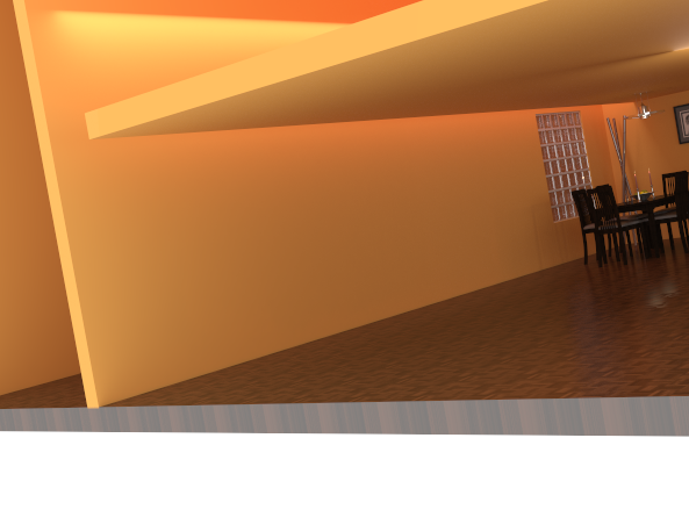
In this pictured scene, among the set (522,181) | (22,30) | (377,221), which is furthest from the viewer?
(522,181)

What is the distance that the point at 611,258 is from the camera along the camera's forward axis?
11.2 meters

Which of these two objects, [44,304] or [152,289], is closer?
[152,289]

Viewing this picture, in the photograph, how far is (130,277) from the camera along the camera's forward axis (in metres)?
7.15

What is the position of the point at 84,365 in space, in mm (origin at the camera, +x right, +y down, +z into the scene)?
(-1728, 709, 6888)

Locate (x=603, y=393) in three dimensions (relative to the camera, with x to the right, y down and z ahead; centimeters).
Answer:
(114, 59, 452)

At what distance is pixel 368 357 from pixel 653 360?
232 cm

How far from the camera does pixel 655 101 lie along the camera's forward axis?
1233 cm

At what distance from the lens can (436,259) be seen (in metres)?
9.84

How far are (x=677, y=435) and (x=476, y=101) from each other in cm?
484

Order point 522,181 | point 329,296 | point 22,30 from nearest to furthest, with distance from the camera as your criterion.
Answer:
point 22,30 < point 329,296 < point 522,181

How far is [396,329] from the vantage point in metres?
8.21

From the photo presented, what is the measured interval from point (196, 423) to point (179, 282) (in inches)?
59.7

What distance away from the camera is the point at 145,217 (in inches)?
287

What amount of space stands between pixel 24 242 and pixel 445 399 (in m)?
5.06

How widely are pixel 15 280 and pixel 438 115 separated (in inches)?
156

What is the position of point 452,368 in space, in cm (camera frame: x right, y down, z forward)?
(62, 63, 587)

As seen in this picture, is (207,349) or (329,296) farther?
(329,296)

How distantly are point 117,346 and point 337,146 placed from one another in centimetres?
288

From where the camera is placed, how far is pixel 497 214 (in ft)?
35.2

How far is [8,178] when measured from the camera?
346 inches

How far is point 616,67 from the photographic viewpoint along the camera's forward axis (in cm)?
779
